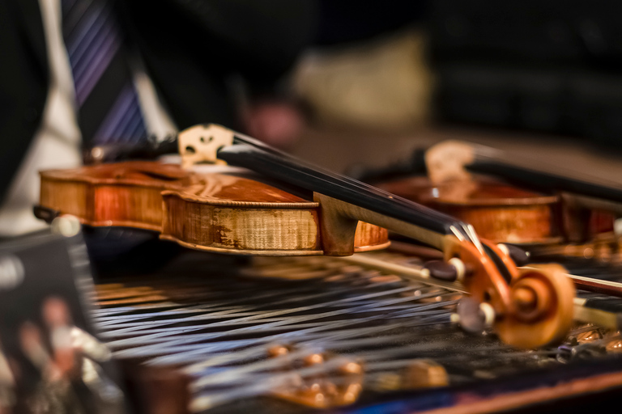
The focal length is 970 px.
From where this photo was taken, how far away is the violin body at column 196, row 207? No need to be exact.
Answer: about 796 millimeters
